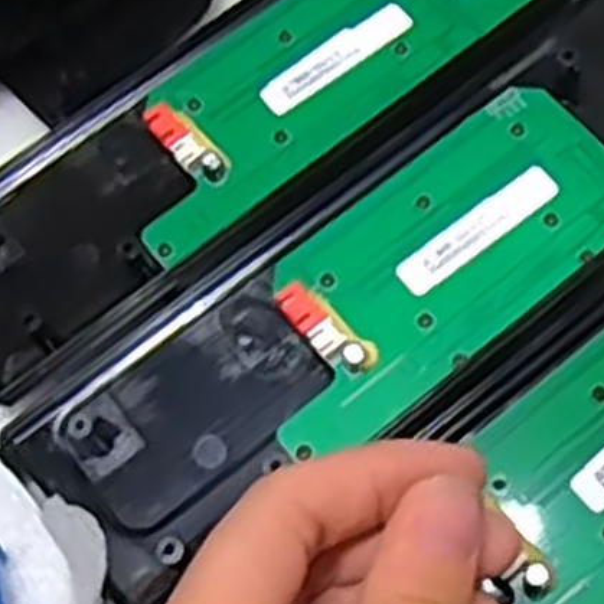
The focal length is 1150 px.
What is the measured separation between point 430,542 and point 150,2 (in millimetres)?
196

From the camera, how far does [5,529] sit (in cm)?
29.6

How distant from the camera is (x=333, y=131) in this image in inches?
12.56

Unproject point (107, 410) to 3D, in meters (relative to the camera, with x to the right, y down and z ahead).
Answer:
(-0.050, 0.027, 0.300)

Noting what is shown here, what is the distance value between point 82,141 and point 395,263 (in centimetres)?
10.0

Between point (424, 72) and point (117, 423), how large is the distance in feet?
0.422

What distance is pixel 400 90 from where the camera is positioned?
32.3 cm

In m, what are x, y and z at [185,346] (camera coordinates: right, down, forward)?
(-0.030, 0.012, 0.304)

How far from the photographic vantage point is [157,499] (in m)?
0.290

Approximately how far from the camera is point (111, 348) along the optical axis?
306mm

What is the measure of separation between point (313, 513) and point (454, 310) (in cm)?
9.7

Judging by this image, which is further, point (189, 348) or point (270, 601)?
point (189, 348)

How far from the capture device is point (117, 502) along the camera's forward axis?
29.0 centimetres

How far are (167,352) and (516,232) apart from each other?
9.7 cm

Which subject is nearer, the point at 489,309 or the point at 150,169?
the point at 489,309

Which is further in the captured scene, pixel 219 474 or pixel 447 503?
pixel 219 474

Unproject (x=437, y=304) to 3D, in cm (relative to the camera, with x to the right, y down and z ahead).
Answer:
(3.5, 0.1, 29.5)

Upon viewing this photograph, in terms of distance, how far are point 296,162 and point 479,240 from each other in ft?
0.184

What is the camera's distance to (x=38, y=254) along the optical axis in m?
0.324

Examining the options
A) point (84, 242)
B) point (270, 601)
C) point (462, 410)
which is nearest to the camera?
point (270, 601)

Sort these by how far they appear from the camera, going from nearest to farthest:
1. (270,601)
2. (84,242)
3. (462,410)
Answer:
(270,601)
(462,410)
(84,242)

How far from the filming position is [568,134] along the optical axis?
30.6 cm

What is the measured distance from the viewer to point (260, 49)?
332 mm
